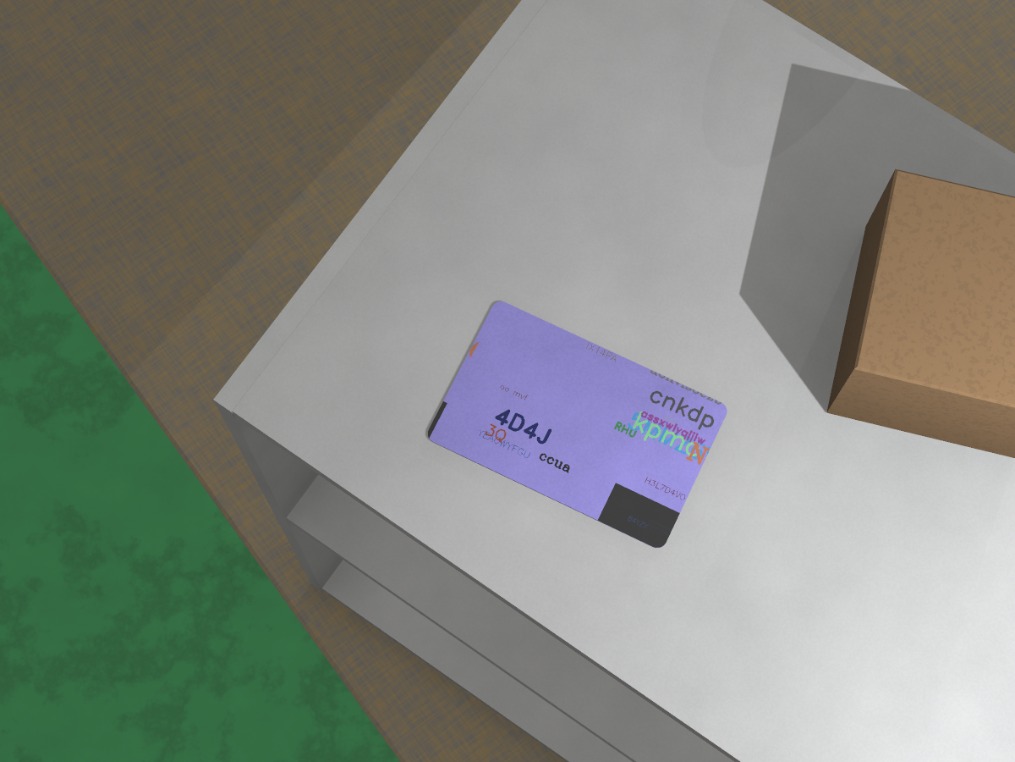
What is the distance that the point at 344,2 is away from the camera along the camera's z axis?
1.016 metres

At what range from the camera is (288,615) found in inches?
66.91

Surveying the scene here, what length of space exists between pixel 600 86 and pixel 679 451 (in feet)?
0.439

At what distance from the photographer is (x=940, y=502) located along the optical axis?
1.959ft

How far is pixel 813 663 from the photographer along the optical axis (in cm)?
58.2

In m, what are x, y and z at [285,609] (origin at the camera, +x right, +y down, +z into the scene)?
(-0.206, 0.212, 1.701)

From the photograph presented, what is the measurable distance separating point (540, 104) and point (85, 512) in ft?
3.885

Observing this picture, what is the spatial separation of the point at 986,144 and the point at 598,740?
0.384 metres

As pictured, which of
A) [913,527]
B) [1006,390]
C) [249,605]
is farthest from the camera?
[249,605]

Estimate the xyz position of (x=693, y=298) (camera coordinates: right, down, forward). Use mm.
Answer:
(63, -28, 617)

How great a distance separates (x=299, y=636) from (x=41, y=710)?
0.242 m

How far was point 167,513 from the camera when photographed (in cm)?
172.7

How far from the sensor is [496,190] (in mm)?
628

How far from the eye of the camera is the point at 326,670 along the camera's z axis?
66.34 inches

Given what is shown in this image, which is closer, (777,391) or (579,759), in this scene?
(777,391)

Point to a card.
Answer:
[578,423]

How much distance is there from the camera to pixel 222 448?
94.2 cm

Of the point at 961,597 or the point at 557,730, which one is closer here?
the point at 961,597
